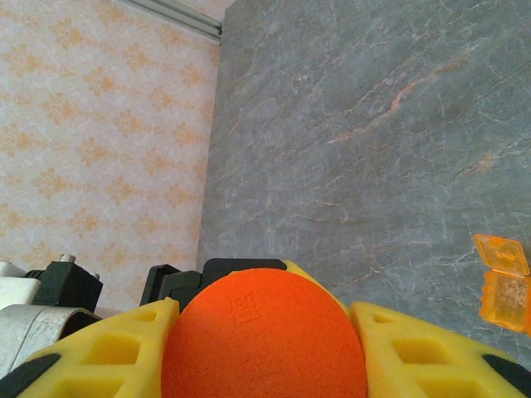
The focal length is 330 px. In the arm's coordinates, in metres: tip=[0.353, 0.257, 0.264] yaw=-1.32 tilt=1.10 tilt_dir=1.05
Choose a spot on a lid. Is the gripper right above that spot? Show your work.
Lid: pixel (502, 254)
Going straight down, the gripper lands at: (270, 318)
Gap right in the picture: about -0.010 m (measured in the arm's xy plane; from this camera angle, the point appears right of the landing spot)
Gap up in the picture: about 0.022 m
Picture right, in the arm's axes = (cos(yaw), sin(yaw)) = (cos(-1.32), sin(-1.32)) = (0.248, -0.969)
Picture up, in the arm's axes = (-sin(yaw), cos(yaw)) = (0.969, 0.248)
Move = gap right * picture right + gap up * picture up = -0.010 * (0.248, -0.969) + 0.022 * (0.969, 0.248) = (0.019, 0.015) m
New position = tip + move = (0.353, 0.257) + (0.019, 0.015) = (0.372, 0.272) m
Length of the move = sqrt(0.019^2 + 0.015^2) = 0.024 m
Lined up (within 0.02 m)? 0.024 >= 0.02, so no
